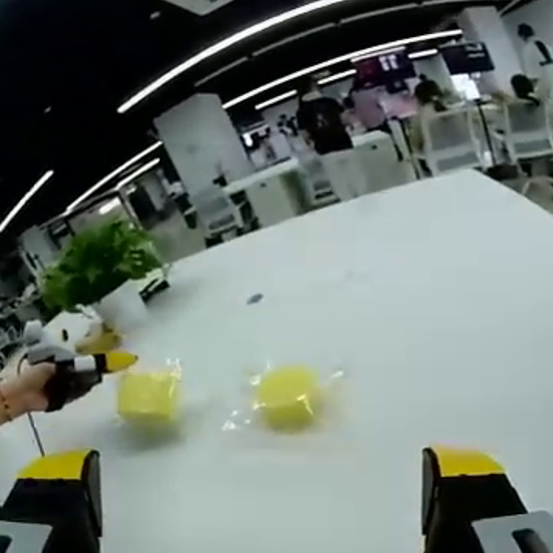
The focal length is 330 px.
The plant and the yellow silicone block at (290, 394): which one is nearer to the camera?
yellow silicone block
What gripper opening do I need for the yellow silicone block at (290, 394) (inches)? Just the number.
3
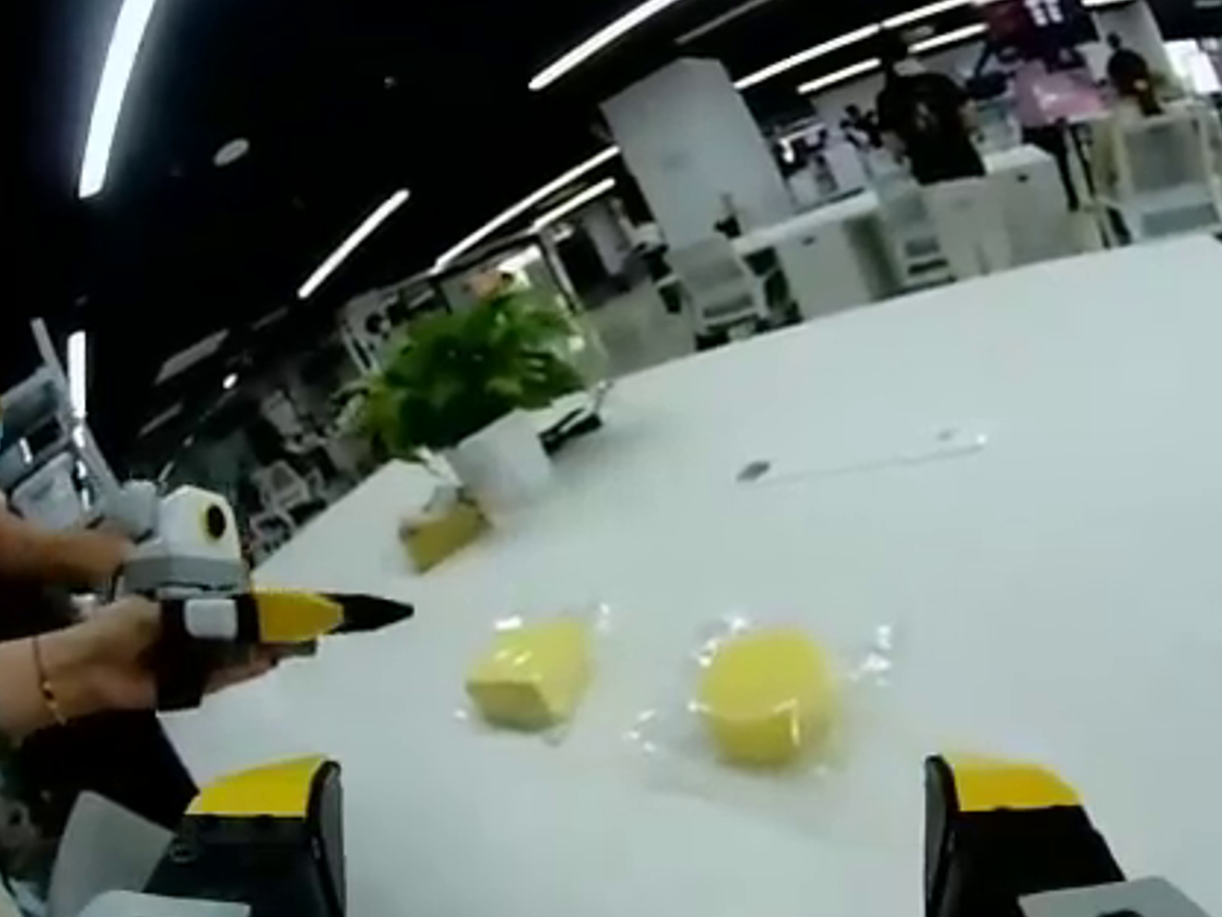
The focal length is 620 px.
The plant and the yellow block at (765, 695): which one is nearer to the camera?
yellow block
